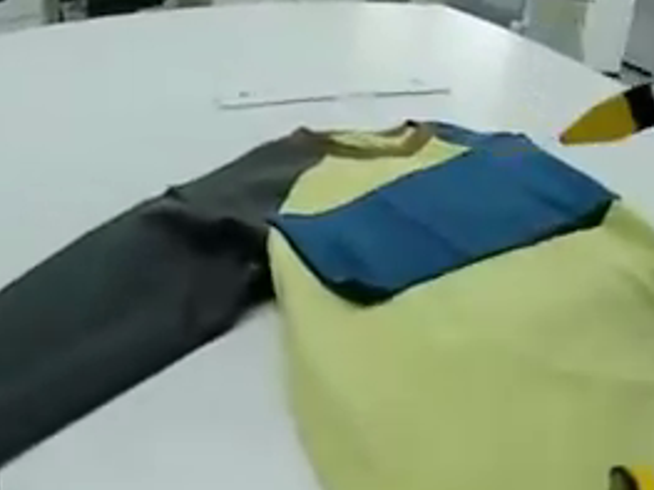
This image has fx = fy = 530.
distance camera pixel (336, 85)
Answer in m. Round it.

0.62 m

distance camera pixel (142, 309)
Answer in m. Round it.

0.28 m

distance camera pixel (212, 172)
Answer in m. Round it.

0.42 m

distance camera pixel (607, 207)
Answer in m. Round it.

0.41 m

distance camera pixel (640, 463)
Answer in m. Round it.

0.22 m

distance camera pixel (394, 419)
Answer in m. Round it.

0.24 m

